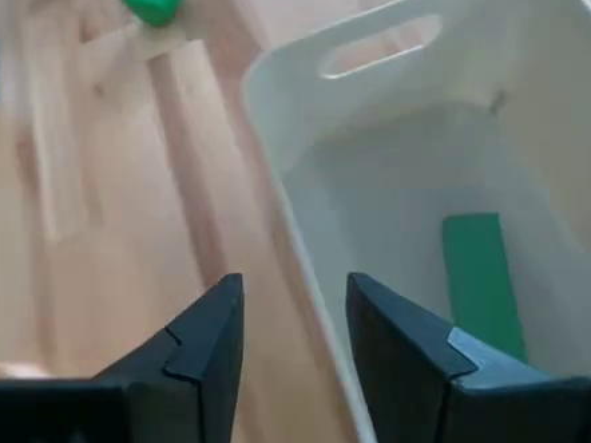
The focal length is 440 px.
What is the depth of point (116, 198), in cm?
27.0
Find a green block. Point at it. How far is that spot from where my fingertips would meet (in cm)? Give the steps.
Where the fingertips would meet: pixel (301, 291), depth ≈ 10.9 cm
Green block: pixel (483, 301), depth ≈ 19.7 cm
Forward = object depth - fingertip depth = 19.7 - 10.9 = 8.8 cm
Right of the fingertips ≈ 9.2 cm
Down from the fingertips ≈ 2.0 cm
Distance = sqrt(forward^2 + right^2 + down^2) = sqrt(8.8^2 + 9.2^2 + 2.0^2) = 12.9 cm
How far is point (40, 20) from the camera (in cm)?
34.3
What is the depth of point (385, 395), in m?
0.082
